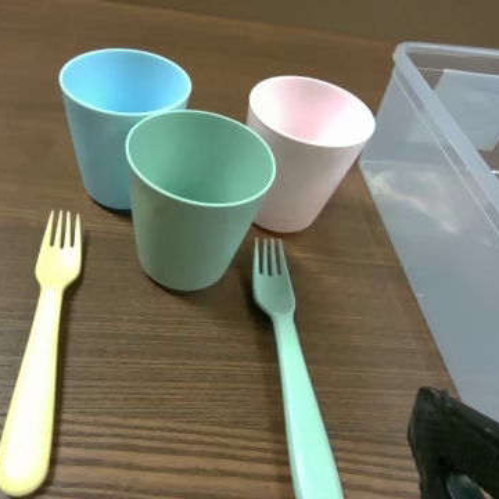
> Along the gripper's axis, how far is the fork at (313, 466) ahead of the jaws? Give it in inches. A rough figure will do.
3
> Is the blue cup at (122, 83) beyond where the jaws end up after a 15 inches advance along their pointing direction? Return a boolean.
false
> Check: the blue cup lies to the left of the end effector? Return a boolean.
true
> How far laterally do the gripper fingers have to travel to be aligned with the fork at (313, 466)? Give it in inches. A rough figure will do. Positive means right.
2
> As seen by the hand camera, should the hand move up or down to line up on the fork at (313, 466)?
down
